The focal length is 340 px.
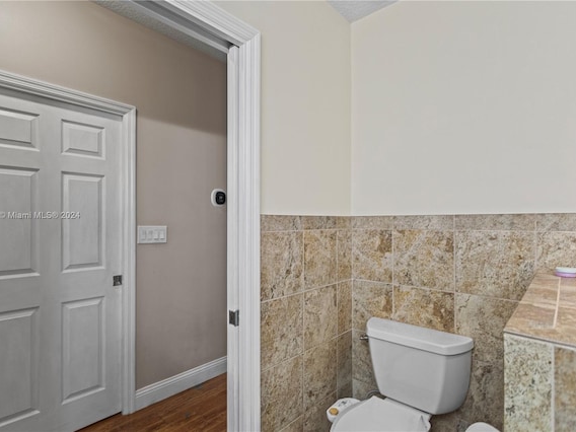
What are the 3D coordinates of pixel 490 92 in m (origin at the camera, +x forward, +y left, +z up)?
(1.55, -0.90, 0.55)

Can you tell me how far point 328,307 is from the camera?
178 cm

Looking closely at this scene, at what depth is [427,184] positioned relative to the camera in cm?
172

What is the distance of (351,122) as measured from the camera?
1.97 metres

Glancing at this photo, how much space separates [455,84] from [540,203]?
2.13ft

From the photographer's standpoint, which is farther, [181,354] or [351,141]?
[181,354]

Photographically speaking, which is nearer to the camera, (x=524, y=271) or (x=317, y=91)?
(x=524, y=271)

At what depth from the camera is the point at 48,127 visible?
183 centimetres

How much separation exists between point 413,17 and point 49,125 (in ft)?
6.64

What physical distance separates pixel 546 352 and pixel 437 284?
3.97ft

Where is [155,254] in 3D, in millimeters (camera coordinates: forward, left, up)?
(2285, 901, -258)

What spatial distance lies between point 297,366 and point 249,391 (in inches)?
11.6

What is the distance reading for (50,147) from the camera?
1.84 m

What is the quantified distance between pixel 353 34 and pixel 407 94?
52cm

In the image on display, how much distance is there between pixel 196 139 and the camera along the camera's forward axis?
2.55 m

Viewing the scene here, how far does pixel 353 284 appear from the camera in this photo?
6.41ft

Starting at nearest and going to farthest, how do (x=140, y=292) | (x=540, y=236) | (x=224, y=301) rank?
(x=540, y=236) < (x=140, y=292) < (x=224, y=301)

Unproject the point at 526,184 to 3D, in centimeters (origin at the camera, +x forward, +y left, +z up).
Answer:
(147, -100, 13)

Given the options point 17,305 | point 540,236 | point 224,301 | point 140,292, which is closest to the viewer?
point 540,236

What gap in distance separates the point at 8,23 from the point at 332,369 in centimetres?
235

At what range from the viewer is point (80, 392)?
1.98 metres

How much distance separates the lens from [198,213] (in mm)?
2561

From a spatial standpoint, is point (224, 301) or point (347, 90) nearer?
point (347, 90)
